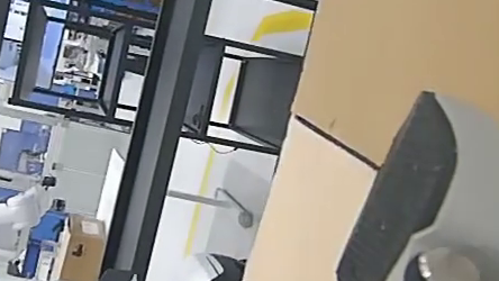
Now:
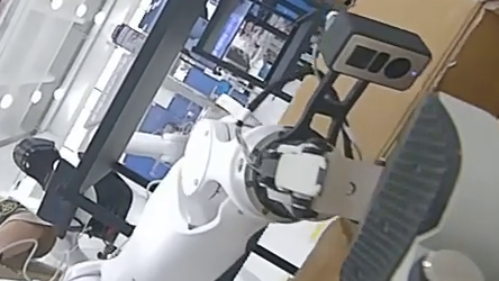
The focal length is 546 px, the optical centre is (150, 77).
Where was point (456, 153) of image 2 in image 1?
on the gripper
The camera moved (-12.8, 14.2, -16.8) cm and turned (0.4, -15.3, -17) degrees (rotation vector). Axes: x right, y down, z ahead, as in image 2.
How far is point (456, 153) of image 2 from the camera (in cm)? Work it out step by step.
In image 1: it moves with the camera, so can't triangulate
Depth by eye: about 8.0 cm
